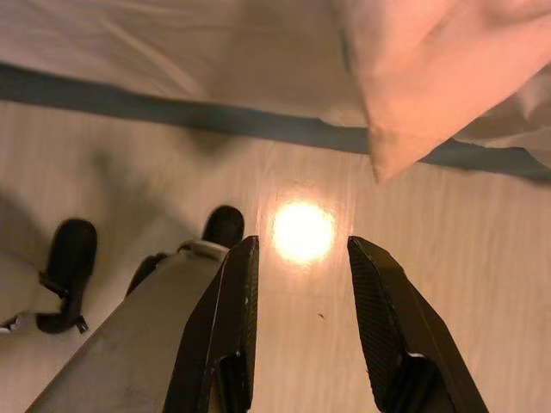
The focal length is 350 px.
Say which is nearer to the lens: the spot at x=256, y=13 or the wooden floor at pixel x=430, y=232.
spot at x=256, y=13
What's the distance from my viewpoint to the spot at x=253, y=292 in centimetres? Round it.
9
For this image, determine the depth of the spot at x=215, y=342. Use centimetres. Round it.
7
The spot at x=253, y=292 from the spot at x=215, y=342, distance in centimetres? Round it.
2
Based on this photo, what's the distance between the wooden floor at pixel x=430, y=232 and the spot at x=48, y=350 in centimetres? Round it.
73
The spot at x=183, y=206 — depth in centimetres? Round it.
62
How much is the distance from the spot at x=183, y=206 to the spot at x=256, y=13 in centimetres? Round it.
43
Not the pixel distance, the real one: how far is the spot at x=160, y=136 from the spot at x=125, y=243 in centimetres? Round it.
20
